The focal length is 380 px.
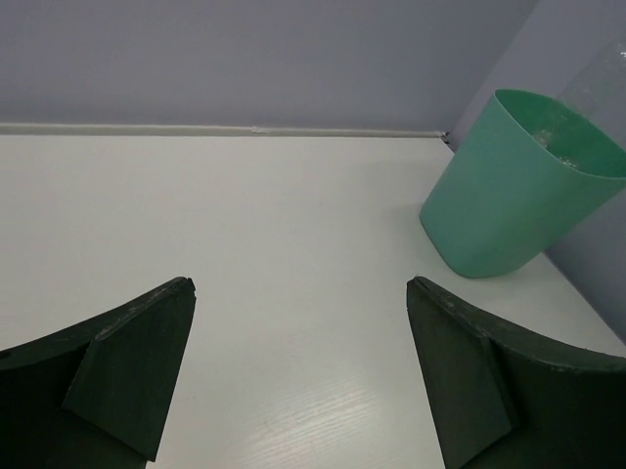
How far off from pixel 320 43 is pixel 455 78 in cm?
37.8

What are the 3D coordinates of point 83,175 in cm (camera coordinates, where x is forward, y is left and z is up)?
(55.7, 34.1, 9.5)

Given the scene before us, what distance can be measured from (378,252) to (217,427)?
0.36 m

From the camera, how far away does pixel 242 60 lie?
664mm

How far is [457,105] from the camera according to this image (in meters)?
0.97

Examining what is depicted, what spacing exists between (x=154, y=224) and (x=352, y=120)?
1.729 feet

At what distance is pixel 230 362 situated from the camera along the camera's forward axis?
447 mm

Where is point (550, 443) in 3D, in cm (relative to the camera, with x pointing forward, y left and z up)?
(6.4, -4.0, -3.4)

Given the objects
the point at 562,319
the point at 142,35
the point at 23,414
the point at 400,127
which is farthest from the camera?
the point at 400,127

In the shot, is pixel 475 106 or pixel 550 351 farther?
pixel 475 106

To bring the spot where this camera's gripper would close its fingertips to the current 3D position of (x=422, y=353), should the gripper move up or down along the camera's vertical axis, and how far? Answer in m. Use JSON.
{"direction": "down", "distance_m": 0.023}

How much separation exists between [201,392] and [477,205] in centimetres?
47.1

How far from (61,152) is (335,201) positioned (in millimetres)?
440

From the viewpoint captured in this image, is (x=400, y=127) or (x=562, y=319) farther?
(x=400, y=127)

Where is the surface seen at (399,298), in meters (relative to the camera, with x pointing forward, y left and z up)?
(0.592, -0.129, -0.090)

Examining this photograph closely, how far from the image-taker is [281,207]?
2.098 feet

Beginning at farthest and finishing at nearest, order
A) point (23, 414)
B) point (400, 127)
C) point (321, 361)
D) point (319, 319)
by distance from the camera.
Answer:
point (400, 127) → point (319, 319) → point (321, 361) → point (23, 414)

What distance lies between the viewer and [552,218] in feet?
1.76

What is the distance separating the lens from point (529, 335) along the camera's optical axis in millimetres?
88

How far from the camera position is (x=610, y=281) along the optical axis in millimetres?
736

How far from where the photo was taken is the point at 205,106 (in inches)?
27.99

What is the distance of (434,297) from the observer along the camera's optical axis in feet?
0.39

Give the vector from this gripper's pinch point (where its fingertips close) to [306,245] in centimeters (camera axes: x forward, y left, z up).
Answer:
(45.4, 0.9, 0.7)

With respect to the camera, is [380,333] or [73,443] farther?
[380,333]

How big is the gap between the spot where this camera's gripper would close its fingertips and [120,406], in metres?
0.07

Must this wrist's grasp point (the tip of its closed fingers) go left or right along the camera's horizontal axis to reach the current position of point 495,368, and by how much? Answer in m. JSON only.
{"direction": "right", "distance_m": 0.043}

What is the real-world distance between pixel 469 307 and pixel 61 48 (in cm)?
66.9
